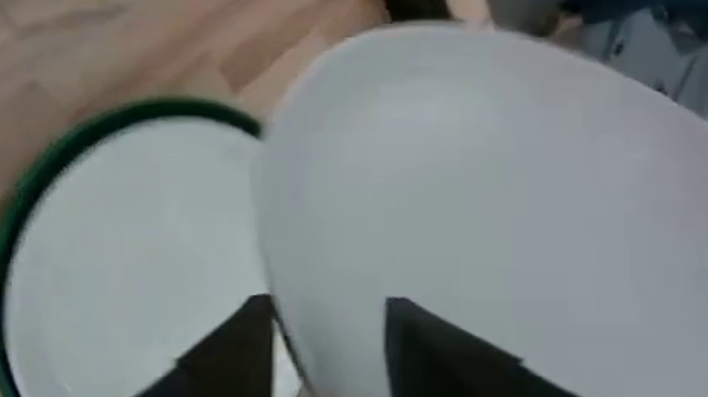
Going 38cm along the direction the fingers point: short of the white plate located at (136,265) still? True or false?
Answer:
false
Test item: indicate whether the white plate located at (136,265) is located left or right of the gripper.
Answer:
left
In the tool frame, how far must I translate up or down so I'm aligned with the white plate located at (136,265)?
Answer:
down: 8.1cm
